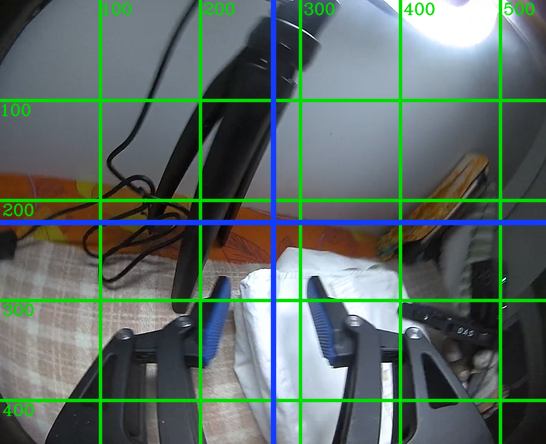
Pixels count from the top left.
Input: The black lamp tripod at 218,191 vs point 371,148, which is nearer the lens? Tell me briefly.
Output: The black lamp tripod at 218,191 is the nearer one.
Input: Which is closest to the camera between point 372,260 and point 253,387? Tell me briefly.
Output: Looks like point 253,387.
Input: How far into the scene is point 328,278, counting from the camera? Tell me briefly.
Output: Roughly 193 mm from the viewpoint.
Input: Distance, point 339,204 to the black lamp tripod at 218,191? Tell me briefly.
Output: 235 mm or so.
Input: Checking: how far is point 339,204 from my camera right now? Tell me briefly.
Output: Roughly 287 mm from the viewpoint.
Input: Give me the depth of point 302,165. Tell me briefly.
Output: 219 mm from the camera.
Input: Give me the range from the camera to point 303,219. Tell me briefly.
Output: Point 303,219 sits about 292 mm away.
